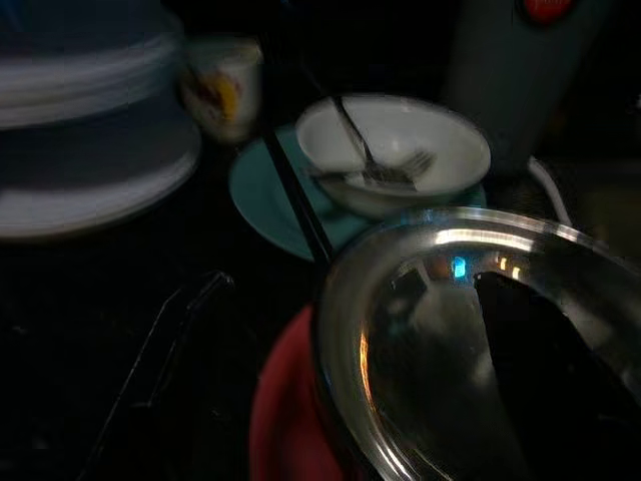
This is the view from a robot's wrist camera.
Of the surface at <350, 257> and the surface at <61, 199>, the shallower in depth is the surface at <350, 257>.
Between the surface at <450, 451> and the surface at <300, 236>, the one lying at greater depth is the surface at <300, 236>.
The depth at the surface at <366, 175> is 14 inches.
In the depth comparison of the surface at <485, 244> and the surface at <233, 138>, the closer one is the surface at <485, 244>.
